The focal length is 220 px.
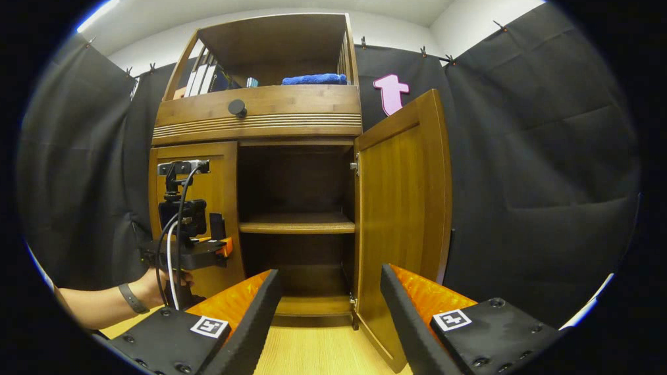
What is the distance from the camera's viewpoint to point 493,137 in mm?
328

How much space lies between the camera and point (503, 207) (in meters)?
0.314

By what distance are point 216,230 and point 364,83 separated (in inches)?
14.10

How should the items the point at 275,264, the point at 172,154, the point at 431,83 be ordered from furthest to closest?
the point at 431,83 > the point at 275,264 > the point at 172,154

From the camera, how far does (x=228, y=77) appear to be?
20.4 centimetres

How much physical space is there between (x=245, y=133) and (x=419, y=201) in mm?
132

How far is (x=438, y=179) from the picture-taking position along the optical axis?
6.6 centimetres

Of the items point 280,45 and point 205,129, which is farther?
point 280,45

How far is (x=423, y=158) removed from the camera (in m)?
0.075

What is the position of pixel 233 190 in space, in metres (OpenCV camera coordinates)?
(-0.073, 0.003, 0.142)

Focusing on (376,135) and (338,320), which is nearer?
(376,135)

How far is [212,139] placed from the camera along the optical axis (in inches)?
5.57

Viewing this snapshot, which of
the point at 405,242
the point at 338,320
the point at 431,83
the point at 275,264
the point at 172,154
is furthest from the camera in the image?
the point at 431,83

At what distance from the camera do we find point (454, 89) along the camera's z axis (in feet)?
1.303

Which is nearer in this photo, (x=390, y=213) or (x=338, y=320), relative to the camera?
(x=390, y=213)

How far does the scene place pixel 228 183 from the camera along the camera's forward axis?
14.2cm

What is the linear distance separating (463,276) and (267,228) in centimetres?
44.0

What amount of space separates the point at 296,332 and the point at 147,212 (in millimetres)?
379

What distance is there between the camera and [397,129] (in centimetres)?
9.4

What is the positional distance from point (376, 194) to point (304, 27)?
0.264 metres

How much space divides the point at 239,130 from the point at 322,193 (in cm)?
17.3

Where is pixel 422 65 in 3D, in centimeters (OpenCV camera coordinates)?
(21.6, -32.6, 39.0)

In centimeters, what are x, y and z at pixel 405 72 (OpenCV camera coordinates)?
(16.0, -27.9, 37.4)
